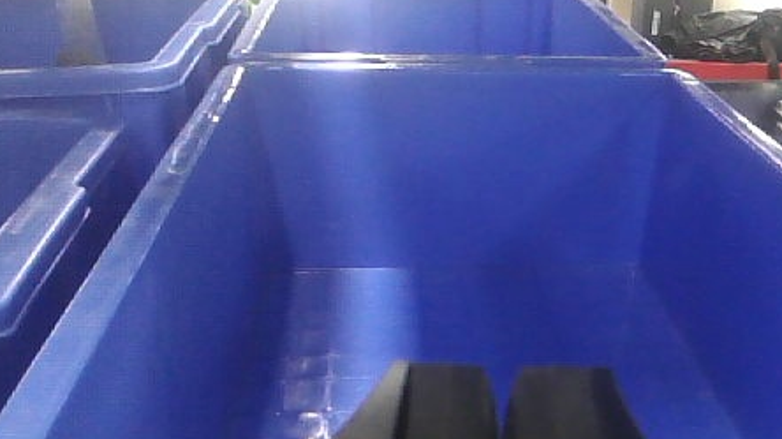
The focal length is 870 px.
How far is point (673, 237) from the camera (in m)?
0.655
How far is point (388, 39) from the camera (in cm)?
109.9
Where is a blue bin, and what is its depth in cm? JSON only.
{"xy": [376, 11], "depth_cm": 108.8}
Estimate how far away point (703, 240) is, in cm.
60.0
